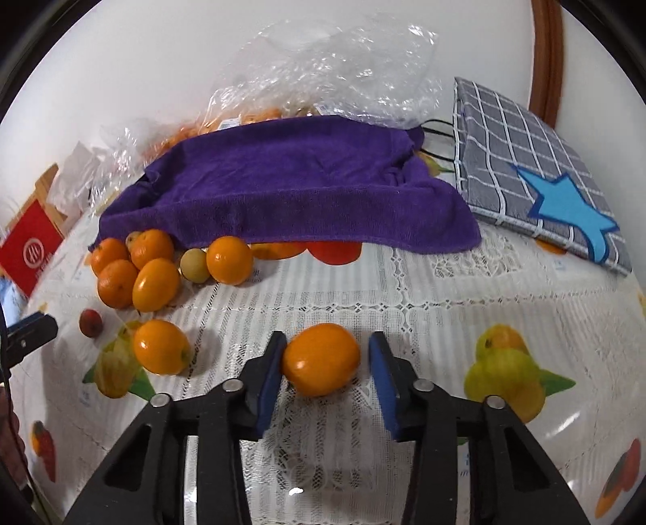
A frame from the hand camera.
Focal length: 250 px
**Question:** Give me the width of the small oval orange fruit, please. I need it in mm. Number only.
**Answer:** 35

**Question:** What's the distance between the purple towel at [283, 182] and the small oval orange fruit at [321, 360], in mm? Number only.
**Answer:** 188

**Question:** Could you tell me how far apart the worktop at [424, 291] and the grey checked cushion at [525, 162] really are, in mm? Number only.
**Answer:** 248

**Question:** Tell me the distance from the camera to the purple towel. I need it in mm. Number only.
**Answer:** 231

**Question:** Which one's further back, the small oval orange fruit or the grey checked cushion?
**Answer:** grey checked cushion

